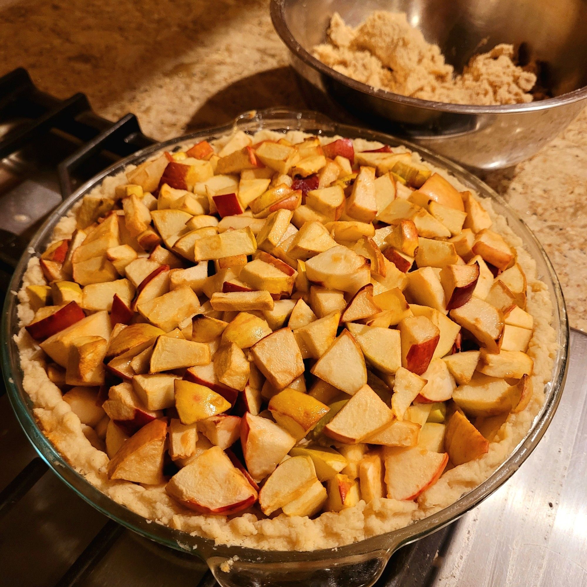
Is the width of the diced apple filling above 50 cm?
No
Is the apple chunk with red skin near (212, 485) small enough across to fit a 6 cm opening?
Yes
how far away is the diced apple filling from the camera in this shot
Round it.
About 33 cm
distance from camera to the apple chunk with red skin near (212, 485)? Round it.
About 29 cm
